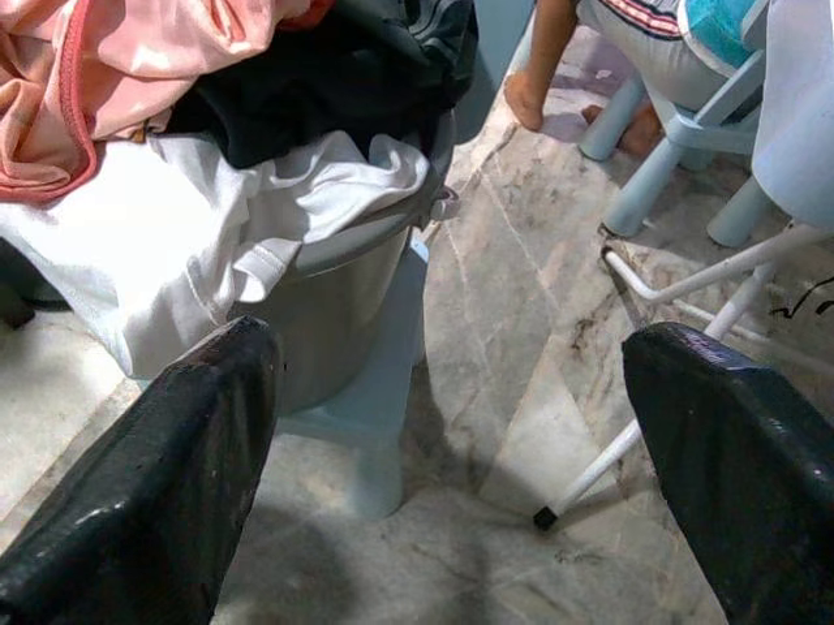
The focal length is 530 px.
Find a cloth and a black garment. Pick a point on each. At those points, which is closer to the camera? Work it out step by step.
Cloth: pixel (175, 235), depth ~ 24.6 cm
Black garment: pixel (383, 65), depth ~ 27.2 cm
Depths: 24.6 < 27.2
Closer to the camera: cloth
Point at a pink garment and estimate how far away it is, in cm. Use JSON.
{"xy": [91, 70], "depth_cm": 25.2}
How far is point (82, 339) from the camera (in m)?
0.839
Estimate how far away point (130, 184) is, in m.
0.259
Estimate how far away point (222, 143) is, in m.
0.272
